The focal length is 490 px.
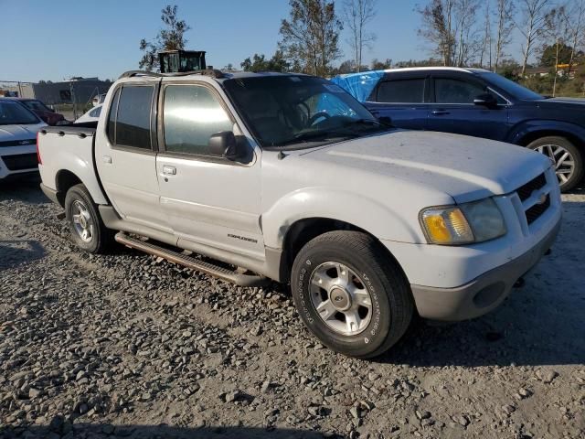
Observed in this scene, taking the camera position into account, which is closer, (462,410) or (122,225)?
(462,410)

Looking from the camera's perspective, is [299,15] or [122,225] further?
[299,15]

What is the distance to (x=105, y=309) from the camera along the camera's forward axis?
4.08 metres

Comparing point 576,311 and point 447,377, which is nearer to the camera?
point 447,377

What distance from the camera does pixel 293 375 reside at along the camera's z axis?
306 centimetres

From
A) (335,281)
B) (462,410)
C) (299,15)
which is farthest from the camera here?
(299,15)

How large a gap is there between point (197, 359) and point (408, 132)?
245 centimetres

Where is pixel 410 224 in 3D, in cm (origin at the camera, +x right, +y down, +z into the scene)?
(66, 3, 271)

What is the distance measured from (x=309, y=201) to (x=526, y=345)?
1711mm

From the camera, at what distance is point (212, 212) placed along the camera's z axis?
378cm

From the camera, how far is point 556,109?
6703 millimetres

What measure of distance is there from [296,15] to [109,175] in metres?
18.0

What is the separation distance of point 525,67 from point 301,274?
1003 inches

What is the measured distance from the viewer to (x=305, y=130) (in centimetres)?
383

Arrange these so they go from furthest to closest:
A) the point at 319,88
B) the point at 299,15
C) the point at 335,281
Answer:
the point at 299,15, the point at 319,88, the point at 335,281

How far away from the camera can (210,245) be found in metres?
3.97

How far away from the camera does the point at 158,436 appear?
256 cm

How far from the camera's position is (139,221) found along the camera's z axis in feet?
15.3

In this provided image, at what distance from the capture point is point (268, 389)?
2.93m

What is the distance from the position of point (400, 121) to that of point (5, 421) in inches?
260

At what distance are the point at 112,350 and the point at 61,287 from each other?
1462 mm

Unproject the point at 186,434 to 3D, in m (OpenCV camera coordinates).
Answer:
(-0.56, 1.13, 2.56)

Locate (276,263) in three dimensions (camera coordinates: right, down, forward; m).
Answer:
(-0.11, 0.31, 3.46)
